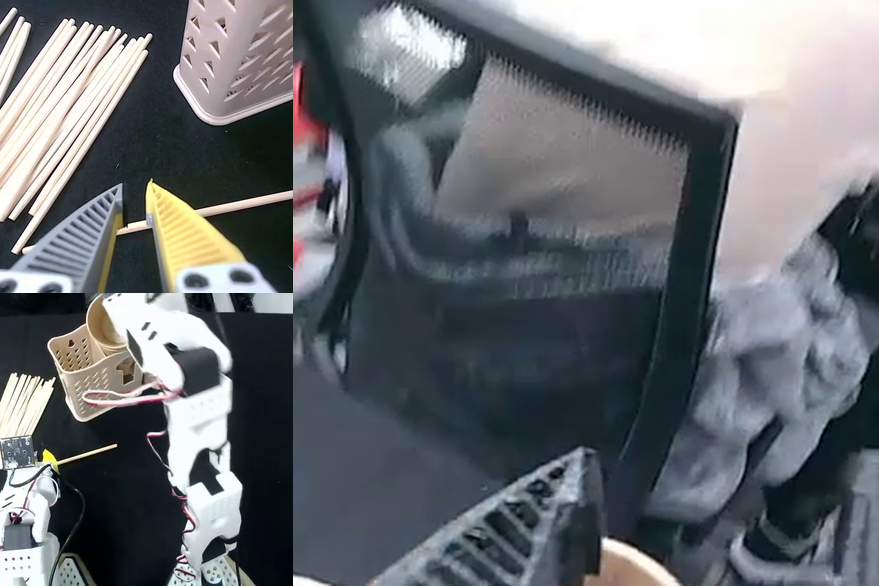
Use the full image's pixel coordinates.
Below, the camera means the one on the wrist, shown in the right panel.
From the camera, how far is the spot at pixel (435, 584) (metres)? 0.100m
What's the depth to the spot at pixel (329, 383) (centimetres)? 57.2cm
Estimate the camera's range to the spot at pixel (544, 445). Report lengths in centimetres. 84.7cm
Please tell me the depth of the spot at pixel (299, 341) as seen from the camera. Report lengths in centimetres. 103.3cm
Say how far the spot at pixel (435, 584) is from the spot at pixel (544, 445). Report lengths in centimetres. 75.6cm
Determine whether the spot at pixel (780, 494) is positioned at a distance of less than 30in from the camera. No
